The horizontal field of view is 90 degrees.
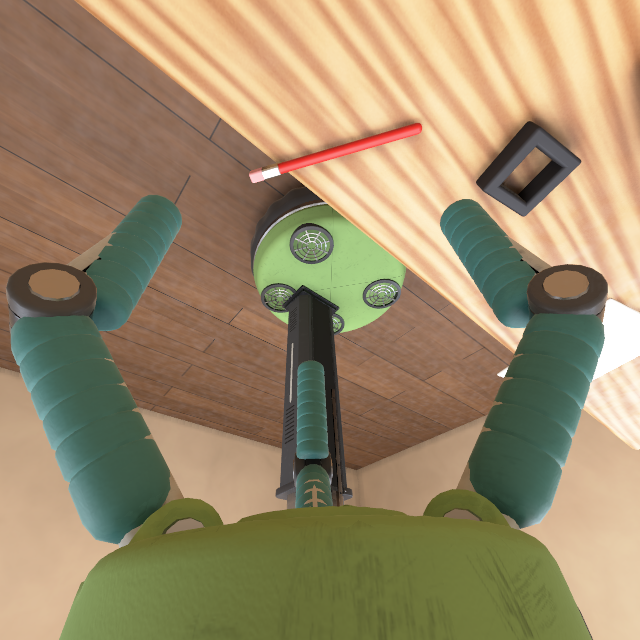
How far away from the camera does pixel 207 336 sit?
5.348 ft

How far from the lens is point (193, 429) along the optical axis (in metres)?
2.26

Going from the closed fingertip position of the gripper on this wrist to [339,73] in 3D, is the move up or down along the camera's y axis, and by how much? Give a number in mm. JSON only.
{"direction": "up", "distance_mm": 180}

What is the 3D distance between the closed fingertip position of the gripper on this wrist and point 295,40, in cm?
22.2

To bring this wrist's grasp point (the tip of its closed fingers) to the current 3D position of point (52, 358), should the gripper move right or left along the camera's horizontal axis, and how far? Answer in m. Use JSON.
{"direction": "left", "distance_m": 0.044}

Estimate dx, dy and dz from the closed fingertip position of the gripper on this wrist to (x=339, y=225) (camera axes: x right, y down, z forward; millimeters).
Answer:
(61, -265, 819)

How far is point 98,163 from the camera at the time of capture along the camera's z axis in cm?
102.2

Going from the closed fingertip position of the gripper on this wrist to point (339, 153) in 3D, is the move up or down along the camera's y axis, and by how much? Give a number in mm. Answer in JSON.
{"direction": "up", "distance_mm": 134}

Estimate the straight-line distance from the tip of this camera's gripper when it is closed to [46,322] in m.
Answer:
0.09

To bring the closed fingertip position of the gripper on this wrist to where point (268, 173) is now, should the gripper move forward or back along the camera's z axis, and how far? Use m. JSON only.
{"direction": "forward", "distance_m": 0.168}

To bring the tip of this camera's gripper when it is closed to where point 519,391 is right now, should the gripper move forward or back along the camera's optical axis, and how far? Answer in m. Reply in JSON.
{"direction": "back", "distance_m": 0.068}

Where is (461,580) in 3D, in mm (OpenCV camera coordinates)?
(15, 27, 33)

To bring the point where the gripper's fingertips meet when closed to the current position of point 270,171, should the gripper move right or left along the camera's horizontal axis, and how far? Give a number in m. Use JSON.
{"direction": "left", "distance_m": 0.043}

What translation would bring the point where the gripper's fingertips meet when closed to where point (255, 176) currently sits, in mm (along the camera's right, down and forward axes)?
(-57, -119, 170)

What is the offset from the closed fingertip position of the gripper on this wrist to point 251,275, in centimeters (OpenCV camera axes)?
(-29.0, -17.4, 123.3)

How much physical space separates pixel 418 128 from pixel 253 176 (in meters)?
0.15

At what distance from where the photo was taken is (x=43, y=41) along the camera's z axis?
31.92 inches

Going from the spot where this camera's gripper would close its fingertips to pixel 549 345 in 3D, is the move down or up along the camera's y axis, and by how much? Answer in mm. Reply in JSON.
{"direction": "down", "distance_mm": 21}
